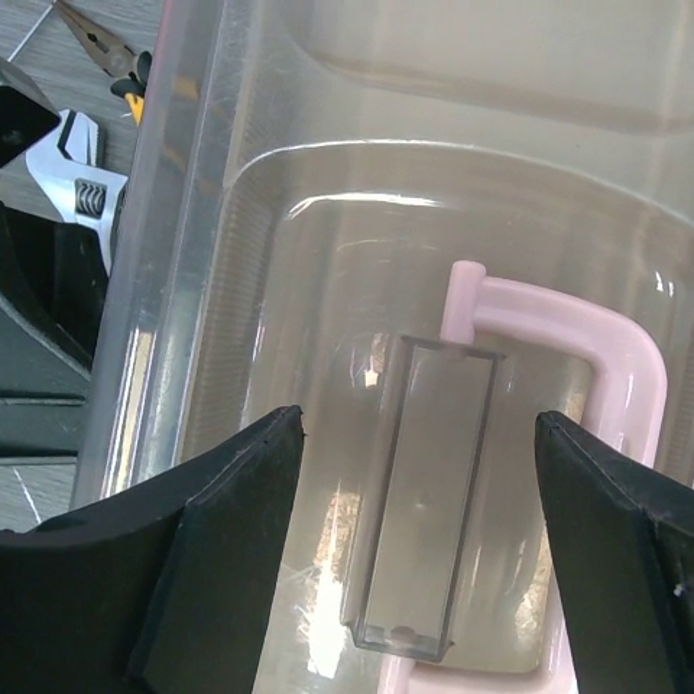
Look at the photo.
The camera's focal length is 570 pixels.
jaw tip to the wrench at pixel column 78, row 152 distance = 32 centimetres
